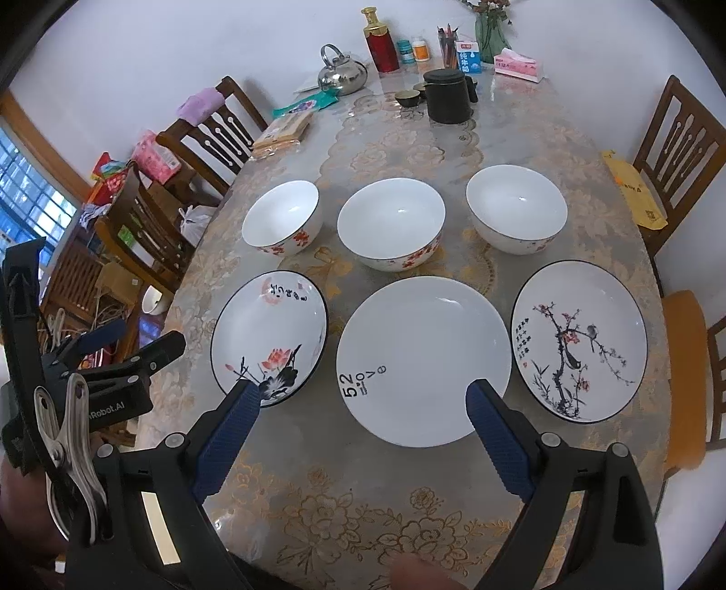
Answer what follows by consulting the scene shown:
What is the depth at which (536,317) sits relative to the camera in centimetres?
26.1

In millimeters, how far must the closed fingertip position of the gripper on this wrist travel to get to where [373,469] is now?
184

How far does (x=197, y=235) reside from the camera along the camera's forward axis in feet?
4.573

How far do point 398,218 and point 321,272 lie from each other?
0.419 feet

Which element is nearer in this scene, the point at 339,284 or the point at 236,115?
the point at 339,284

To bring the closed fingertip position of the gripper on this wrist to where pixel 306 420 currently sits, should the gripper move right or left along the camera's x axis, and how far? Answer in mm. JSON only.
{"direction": "left", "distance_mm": 68}

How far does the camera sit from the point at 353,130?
0.533 metres

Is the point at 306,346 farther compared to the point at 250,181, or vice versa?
the point at 250,181

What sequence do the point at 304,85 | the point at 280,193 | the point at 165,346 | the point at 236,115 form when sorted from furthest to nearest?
the point at 236,115 → the point at 304,85 → the point at 280,193 → the point at 165,346

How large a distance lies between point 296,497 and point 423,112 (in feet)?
2.366

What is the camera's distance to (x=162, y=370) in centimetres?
40.0

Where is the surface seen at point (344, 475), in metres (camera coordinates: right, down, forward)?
(-0.021, 0.183, 0.258)

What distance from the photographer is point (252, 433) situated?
0.306m

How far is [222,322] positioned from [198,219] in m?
1.385

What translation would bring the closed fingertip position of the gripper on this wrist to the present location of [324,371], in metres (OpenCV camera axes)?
(-0.048, 0.042, 0.187)

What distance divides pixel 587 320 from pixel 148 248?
1.076 meters

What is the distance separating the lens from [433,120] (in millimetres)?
479

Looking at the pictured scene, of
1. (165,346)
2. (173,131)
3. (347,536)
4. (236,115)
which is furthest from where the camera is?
(236,115)

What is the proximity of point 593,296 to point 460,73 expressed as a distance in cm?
45.4

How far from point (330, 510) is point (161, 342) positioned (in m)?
0.241

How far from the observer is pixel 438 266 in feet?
1.094

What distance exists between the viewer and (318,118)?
619mm

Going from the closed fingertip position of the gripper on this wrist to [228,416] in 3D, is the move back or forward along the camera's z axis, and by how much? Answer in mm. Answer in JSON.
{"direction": "back", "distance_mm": 43}

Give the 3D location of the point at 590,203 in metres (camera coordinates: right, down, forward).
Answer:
(0.347, -0.155, 0.303)

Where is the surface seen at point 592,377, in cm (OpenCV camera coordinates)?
(24.0, 7.6, 21.3)

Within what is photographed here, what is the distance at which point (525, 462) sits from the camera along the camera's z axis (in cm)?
6.3

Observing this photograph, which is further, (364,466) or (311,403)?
(311,403)
